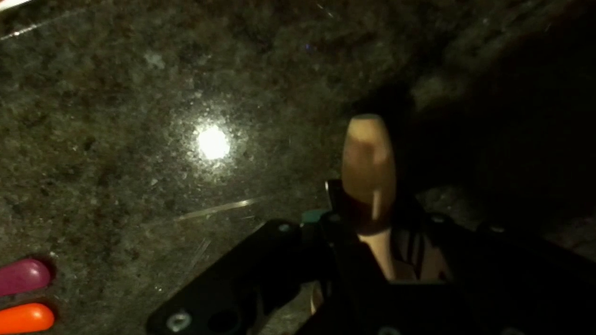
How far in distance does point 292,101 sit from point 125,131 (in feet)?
0.316

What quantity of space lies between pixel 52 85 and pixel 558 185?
0.275 metres

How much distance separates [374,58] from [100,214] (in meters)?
0.185

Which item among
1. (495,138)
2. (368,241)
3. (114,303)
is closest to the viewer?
(368,241)

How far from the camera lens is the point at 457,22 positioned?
0.160 meters

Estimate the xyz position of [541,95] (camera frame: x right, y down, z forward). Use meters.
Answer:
(0.117, -0.035, 0.166)

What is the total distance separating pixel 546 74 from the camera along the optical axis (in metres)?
0.163

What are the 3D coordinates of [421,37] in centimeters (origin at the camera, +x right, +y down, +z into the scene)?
(5.8, -6.1, 16.4)

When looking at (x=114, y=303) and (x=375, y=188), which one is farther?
(x=114, y=303)

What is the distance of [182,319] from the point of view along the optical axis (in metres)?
0.080

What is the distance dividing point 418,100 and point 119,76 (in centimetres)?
15.6

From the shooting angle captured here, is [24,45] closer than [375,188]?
No

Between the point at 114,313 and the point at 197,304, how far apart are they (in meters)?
0.198

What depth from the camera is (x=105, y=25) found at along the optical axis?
179 mm

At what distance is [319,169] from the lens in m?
0.190

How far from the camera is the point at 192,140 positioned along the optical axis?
19.3cm

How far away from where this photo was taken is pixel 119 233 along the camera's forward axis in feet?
0.717

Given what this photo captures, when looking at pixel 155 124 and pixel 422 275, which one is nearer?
pixel 422 275

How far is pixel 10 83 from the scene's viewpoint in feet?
0.638

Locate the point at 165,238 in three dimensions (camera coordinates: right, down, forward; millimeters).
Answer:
(-82, 44, 216)

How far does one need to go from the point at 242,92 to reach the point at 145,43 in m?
0.055

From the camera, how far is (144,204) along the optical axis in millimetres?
210

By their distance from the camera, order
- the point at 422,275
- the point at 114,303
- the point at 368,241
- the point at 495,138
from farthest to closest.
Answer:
1. the point at 114,303
2. the point at 495,138
3. the point at 368,241
4. the point at 422,275
